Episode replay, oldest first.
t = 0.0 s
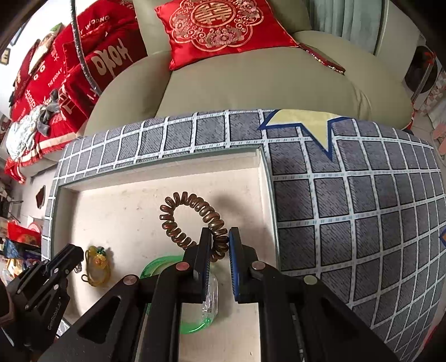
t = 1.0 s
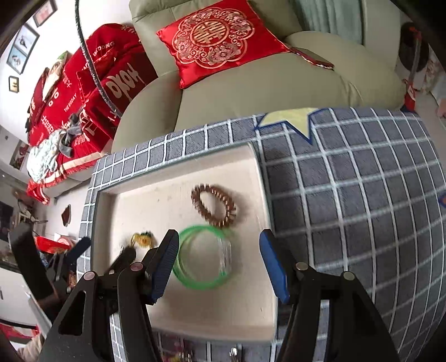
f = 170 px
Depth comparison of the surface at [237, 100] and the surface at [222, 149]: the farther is the surface at [237, 100].
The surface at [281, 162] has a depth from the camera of 20 cm.
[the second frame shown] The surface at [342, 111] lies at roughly 18 cm from the camera.
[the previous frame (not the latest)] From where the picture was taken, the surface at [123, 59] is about 59 cm away.
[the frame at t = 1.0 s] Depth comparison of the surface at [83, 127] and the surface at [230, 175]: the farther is the surface at [83, 127].
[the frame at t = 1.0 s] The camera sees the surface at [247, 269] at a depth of 17 cm.
